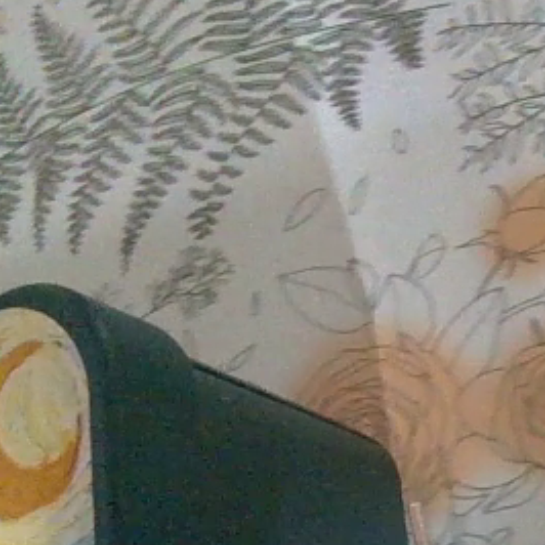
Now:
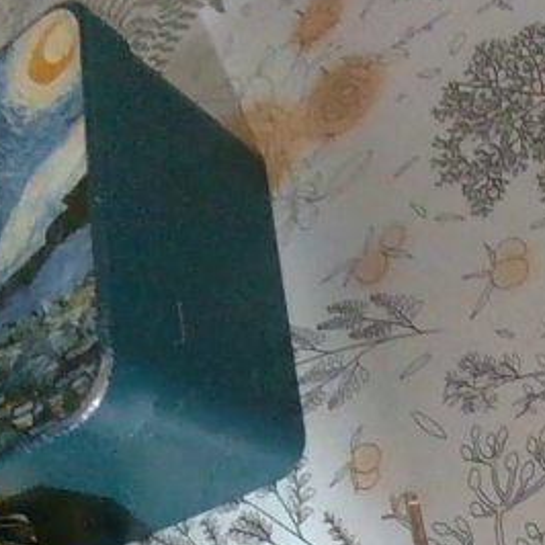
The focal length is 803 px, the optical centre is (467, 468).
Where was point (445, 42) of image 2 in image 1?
out of view
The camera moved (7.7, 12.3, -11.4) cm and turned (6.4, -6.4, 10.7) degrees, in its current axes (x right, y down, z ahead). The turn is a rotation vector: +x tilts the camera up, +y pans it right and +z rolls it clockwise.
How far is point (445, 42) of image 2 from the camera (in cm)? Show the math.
In image 1: out of view, so can't triangulate
Estimated depth ≈ 25.1 cm
